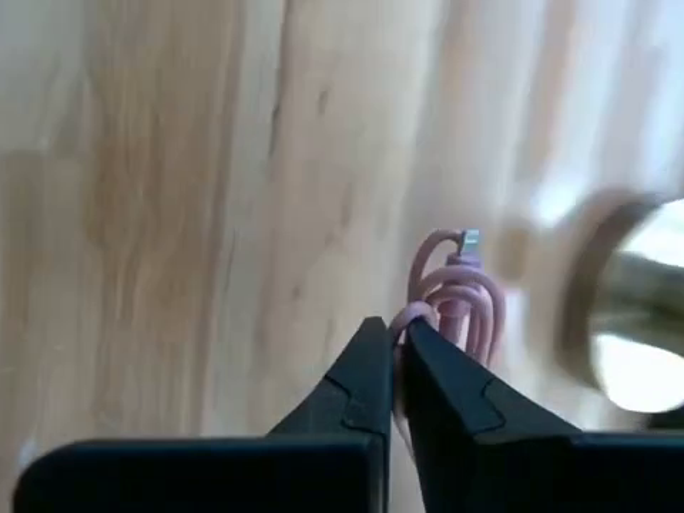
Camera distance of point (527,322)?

19.4 centimetres.

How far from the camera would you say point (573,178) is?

18.6 centimetres.

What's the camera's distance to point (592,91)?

17.9 centimetres.

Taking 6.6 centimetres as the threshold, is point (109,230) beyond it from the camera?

Yes.

